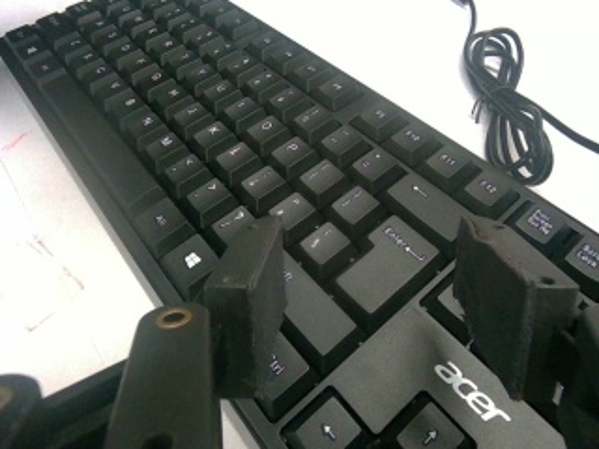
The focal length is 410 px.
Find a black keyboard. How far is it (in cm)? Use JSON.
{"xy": [218, 131], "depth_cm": 17.7}
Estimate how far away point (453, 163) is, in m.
0.158
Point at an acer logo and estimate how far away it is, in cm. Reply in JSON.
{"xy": [480, 401], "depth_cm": 11.3}
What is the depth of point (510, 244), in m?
0.084
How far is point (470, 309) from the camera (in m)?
0.093
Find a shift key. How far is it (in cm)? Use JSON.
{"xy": [388, 275], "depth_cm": 13.3}
